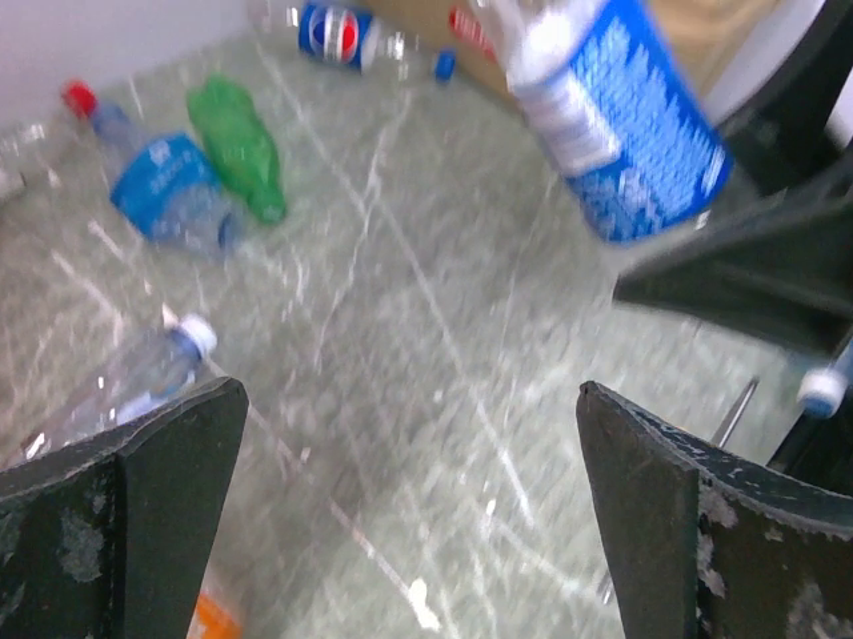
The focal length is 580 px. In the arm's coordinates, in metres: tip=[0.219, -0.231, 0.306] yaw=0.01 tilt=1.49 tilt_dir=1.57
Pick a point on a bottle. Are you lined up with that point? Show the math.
Bottle: pixel (169, 199)
Going straight down, the gripper lands at: (363, 588)
Error right in the image ≈ -0.186 m
Error up in the image ≈ 0.286 m
Image right, in the arm's axes = (cos(yaw), sin(yaw)) = (cos(0.01), sin(0.01)) = (1.000, 0.010)
Image up, in the arm's axes = (-sin(yaw), cos(yaw)) = (-0.010, 1.000)
Move = error right × image right + error up × image up = -0.186 × (1.000, 0.010) + 0.286 × (-0.010, 1.000) = (-0.189, 0.284) m
Goal = tip + move = (0.219, -0.231) + (-0.189, 0.284) = (0.030, 0.053) m
Length of the move = √((-0.189)² + 0.284²) = 0.341 m
Lined up (within 0.02 m)? 0.341 ≥ 0.02, so no
